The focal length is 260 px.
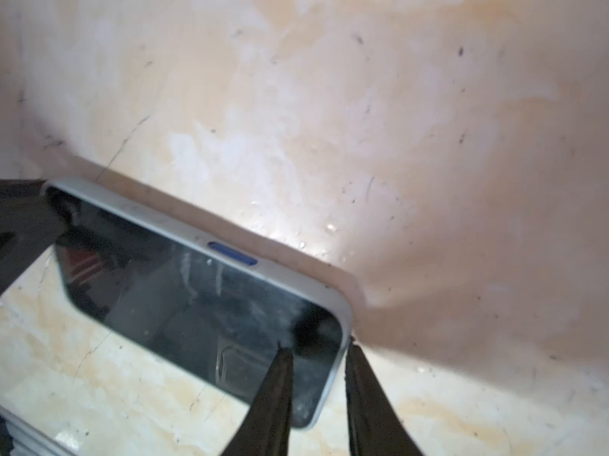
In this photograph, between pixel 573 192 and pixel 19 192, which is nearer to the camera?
pixel 573 192

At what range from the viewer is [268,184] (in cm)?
9.3

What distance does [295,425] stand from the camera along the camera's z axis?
0.118 meters

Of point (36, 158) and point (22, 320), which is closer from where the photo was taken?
point (36, 158)

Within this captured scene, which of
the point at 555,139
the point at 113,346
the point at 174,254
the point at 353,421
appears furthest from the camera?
the point at 113,346

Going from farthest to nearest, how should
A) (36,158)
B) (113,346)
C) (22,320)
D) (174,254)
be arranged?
(22,320) > (113,346) > (36,158) > (174,254)

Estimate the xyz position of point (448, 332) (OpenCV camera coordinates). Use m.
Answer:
(0.051, 0.035, 0.089)

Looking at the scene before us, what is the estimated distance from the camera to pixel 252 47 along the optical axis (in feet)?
0.262

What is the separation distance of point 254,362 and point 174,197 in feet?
0.245

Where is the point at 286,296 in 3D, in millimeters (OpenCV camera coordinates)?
(-6, 23, 95)

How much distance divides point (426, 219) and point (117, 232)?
124 mm

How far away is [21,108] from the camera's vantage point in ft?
0.410

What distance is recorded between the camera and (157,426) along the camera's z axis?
18.5cm

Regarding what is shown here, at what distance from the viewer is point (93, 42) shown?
99mm

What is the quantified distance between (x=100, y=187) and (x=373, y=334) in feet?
0.434

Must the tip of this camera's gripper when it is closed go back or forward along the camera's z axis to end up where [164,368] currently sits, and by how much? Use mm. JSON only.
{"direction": "forward", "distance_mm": 63}

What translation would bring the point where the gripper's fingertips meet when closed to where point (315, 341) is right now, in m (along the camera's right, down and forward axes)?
(0.000, -0.009, 0.002)

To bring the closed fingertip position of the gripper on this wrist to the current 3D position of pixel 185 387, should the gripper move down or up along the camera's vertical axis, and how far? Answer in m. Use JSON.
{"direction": "down", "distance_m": 0.040}

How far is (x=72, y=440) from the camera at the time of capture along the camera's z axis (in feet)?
0.818

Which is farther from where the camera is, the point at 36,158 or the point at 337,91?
the point at 36,158

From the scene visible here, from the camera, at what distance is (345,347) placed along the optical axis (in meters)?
0.094

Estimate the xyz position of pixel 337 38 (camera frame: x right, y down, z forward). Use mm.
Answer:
(9, -50, 71)

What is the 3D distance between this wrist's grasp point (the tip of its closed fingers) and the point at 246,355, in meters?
0.035

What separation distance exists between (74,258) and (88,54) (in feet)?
0.290

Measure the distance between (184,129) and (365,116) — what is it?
68mm

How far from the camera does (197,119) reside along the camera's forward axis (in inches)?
3.72

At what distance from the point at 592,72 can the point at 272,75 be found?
8.2 cm
